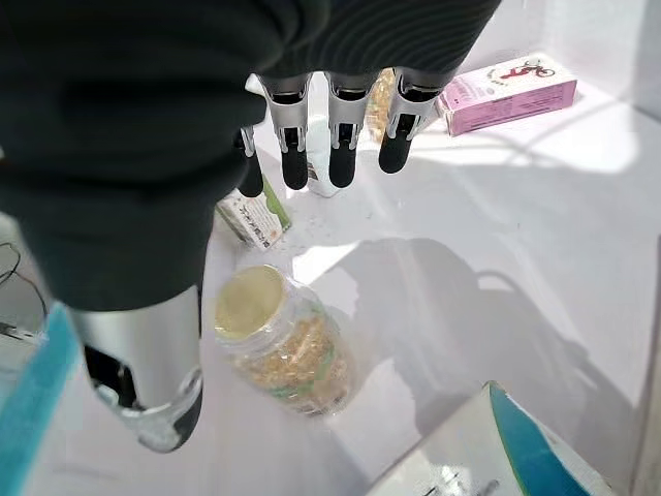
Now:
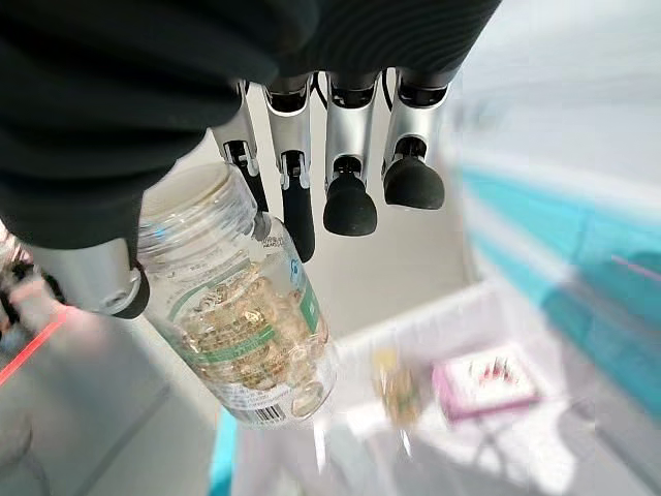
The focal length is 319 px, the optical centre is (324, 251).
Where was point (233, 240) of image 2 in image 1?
moved
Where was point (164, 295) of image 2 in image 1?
moved
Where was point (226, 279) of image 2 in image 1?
moved
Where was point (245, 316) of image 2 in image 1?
moved
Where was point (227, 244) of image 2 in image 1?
moved
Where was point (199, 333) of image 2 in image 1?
moved
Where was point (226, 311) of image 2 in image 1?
moved
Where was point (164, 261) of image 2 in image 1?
moved
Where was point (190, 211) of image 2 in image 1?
moved
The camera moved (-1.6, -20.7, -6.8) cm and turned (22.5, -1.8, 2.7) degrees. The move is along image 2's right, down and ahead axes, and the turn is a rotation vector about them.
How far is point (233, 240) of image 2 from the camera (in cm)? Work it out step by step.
In image 1: it moved, so can't triangulate
Depth by eye ~ 8.5 cm
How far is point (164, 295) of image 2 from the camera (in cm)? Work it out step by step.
In image 1: it moved, so can't triangulate
Depth by eye ~ 8.5 cm
